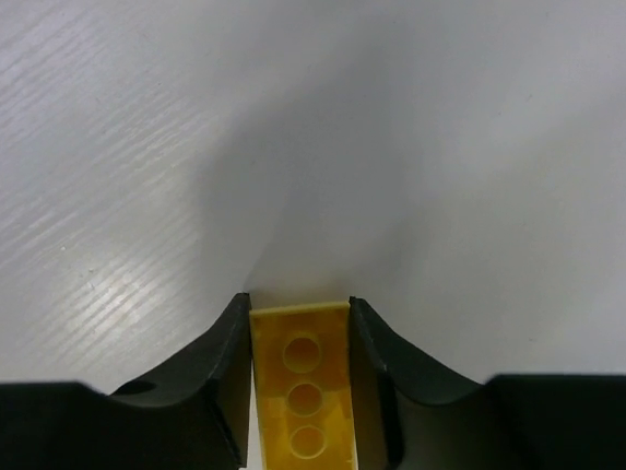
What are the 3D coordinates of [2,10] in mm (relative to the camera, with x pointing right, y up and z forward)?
(-90, 65, 124)

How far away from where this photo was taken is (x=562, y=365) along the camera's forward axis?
16.8 centimetres

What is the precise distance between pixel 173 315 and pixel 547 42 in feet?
0.51

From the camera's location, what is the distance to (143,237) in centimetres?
14.1

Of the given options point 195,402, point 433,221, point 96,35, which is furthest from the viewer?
point 433,221

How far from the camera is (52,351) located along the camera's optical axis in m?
0.15

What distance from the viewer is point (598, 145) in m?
0.15

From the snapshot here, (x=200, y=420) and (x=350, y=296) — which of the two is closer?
(x=200, y=420)

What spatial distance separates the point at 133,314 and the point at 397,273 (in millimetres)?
93

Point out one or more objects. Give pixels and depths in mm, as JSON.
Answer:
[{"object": "yellow lego", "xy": [304, 408], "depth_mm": 131}]

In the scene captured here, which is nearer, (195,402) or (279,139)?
(195,402)

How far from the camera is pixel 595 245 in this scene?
15.9 centimetres

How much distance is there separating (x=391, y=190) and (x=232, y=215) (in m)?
0.05

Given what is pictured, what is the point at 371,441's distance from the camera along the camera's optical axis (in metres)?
0.10

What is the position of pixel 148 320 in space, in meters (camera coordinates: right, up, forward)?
(-0.057, -0.030, 0.147)

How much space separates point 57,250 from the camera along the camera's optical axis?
0.14 m

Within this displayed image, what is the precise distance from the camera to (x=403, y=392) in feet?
0.23
